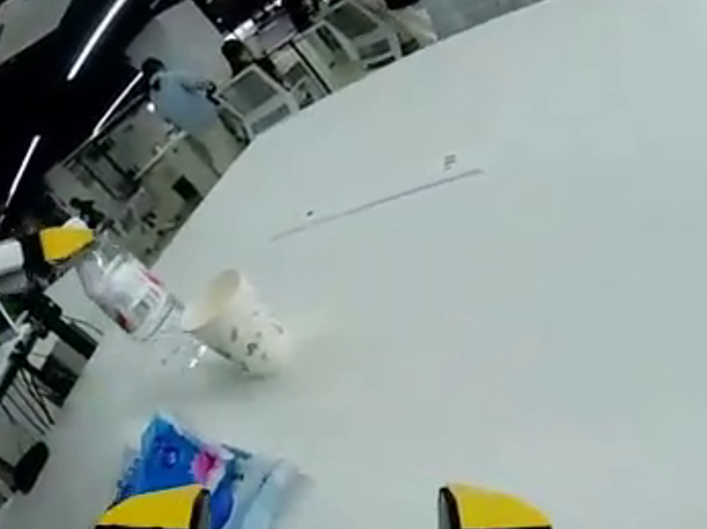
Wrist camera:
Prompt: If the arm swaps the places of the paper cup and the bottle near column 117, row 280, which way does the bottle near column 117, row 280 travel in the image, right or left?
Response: Right.

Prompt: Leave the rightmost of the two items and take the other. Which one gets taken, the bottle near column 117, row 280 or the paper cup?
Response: The bottle.

